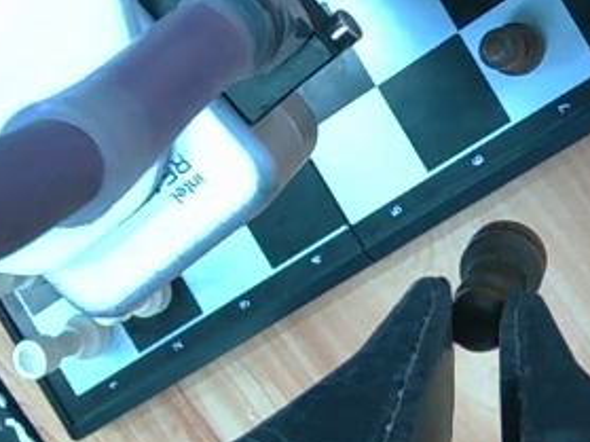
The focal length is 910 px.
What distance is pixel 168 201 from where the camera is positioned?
0.457 feet

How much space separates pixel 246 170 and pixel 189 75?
0.073 ft

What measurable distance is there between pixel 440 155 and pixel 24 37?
16.1cm

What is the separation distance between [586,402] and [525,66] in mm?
181

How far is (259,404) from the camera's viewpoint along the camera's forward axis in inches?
13.57

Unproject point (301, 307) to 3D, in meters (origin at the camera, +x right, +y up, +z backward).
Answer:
(0.004, -0.030, -0.329)

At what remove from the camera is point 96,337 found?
13.45 inches

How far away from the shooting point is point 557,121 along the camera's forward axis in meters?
0.261

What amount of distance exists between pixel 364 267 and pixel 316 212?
0.94 inches

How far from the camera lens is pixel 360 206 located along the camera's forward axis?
0.969 feet

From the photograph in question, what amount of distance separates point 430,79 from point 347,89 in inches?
1.09

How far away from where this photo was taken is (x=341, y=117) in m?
0.293

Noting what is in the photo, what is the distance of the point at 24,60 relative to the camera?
0.142 m

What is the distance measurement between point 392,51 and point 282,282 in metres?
0.086

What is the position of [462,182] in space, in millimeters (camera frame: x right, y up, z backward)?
(52, 12, -279)

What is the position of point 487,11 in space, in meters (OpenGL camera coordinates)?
(0.057, 0.063, -0.265)

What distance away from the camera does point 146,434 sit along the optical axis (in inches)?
14.52

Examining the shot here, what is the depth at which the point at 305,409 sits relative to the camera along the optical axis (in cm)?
9.5
